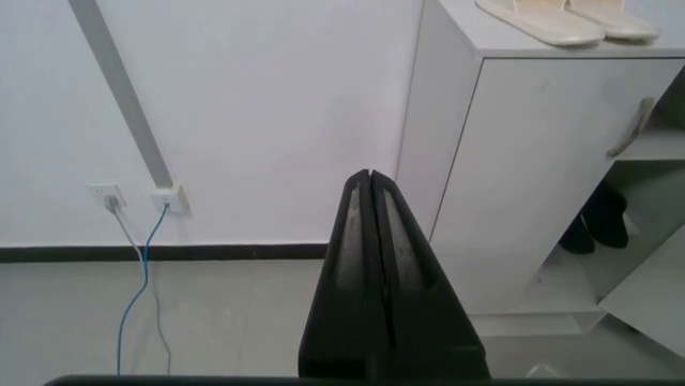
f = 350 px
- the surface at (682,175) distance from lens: 54.1 cm.
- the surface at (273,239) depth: 85.3 cm.
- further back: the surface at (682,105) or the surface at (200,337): The surface at (200,337).
